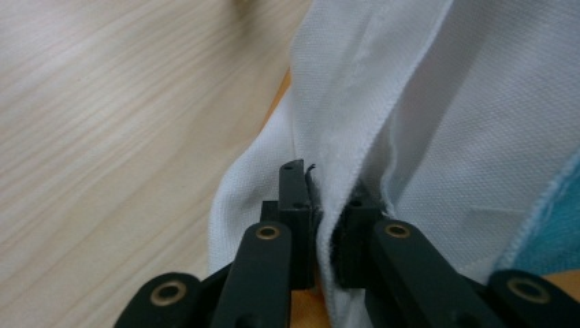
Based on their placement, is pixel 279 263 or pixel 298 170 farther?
pixel 298 170

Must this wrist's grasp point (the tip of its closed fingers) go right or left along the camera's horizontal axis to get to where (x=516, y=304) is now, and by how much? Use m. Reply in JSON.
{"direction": "right", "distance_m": 0.030}

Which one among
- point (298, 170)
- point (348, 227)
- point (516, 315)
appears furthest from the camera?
point (298, 170)

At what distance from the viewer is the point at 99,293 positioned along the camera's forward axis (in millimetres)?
116

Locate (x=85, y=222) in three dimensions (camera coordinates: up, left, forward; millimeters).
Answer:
(-26, 91, 131)

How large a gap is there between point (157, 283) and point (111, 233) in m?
0.087

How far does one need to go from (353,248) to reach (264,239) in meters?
0.025

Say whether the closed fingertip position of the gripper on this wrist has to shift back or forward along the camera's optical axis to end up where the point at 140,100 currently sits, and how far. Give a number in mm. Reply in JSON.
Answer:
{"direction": "forward", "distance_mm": 51}

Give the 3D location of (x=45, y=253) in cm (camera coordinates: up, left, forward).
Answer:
(-3.8, 10.3, 12.4)

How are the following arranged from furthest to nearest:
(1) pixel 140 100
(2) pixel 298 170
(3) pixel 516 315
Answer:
(1) pixel 140 100 → (2) pixel 298 170 → (3) pixel 516 315

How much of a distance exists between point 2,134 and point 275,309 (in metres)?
0.188

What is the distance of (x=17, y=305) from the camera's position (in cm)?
11.5

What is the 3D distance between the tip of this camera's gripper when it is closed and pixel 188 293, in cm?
6.6

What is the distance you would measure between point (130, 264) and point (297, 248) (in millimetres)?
83

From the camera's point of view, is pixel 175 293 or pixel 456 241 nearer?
pixel 175 293

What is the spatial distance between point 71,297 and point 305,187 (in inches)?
4.10

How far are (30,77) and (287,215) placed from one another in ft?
0.636

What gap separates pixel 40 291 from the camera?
0.117 meters

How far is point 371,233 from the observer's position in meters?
0.072

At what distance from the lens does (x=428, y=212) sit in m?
0.097

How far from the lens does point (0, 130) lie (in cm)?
15.7

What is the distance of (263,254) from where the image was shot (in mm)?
62

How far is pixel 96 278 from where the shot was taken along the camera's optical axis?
0.389ft

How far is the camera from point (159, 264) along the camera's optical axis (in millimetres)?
123

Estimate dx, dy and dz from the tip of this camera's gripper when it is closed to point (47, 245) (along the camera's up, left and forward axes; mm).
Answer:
(-27, 114, 13)

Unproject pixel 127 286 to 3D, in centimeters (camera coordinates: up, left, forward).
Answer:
(-4.9, 6.5, 11.7)
